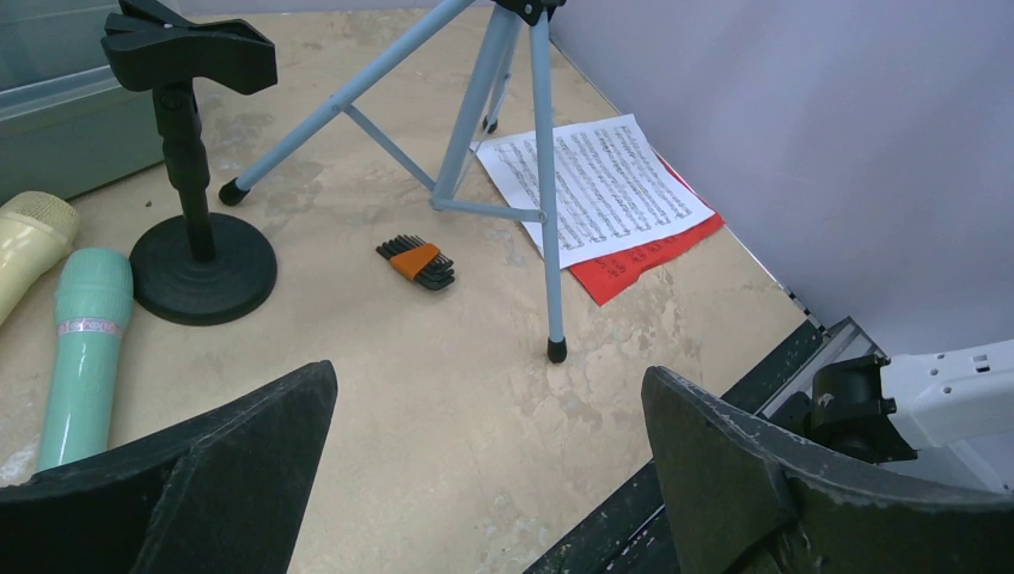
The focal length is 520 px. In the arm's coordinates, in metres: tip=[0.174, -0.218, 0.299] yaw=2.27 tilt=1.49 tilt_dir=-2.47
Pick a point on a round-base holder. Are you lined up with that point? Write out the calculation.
Round-base holder: pixel (195, 293)
Spot straight below the gripper: (366, 555)
Gap right in the picture: about -0.167 m
Gap up in the picture: about 0.176 m
Picture right, in the arm's axes = (cos(yaw), sin(yaw)) = (cos(2.27), sin(2.27)) = (-0.644, 0.765)
Picture up, in the arm's axes = (-sin(yaw), cos(yaw)) = (-0.765, -0.644)
Move = gap right * picture right + gap up * picture up = -0.167 * (-0.644, 0.765) + 0.176 * (-0.765, -0.644) = (-0.027, -0.241) m
Goal = tip + move = (0.174, -0.218) + (-0.027, -0.241) = (0.147, -0.459) m
Length of the move = sqrt((-0.027)^2 + (-0.241)^2) = 0.243 m
Lined up (within 0.02 m)? 0.243 >= 0.02, so no
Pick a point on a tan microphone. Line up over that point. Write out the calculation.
Tan microphone: pixel (40, 220)
Spot straight below the gripper: (366, 555)
Gap right in the picture: about -0.272 m
Gap up in the picture: about 0.194 m
Picture right, in the arm's axes = (cos(yaw), sin(yaw)) = (cos(2.27), sin(2.27)) = (-0.644, 0.765)
Picture up, in the arm's axes = (-sin(yaw), cos(yaw)) = (-0.765, -0.644)
Move = gap right * picture right + gap up * picture up = -0.272 * (-0.644, 0.765) + 0.194 * (-0.765, -0.644) = (0.027, -0.333) m
Goal = tip + move = (0.174, -0.218) + (0.027, -0.333) = (0.201, -0.551) m
Length of the move = sqrt(0.027^2 + (-0.333)^2) = 0.334 m
Already lined up (within 0.02 m)? 0.334 >= 0.02, so no
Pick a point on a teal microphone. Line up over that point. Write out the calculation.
Teal microphone: pixel (96, 281)
Spot straight below the gripper: (366, 555)
Gap right in the picture: about -0.221 m
Gap up in the picture: about 0.155 m
Picture right, in the arm's axes = (cos(yaw), sin(yaw)) = (cos(2.27), sin(2.27)) = (-0.644, 0.765)
Picture up, in the arm's axes = (-sin(yaw), cos(yaw)) = (-0.765, -0.644)
Move = gap right * picture right + gap up * picture up = -0.221 * (-0.644, 0.765) + 0.155 * (-0.765, -0.644) = (0.024, -0.269) m
Goal = tip + move = (0.174, -0.218) + (0.024, -0.269) = (0.198, -0.487) m
Length of the move = sqrt(0.024^2 + (-0.269)^2) = 0.270 m
Already lined up (within 0.02 m)? 0.270 >= 0.02, so no
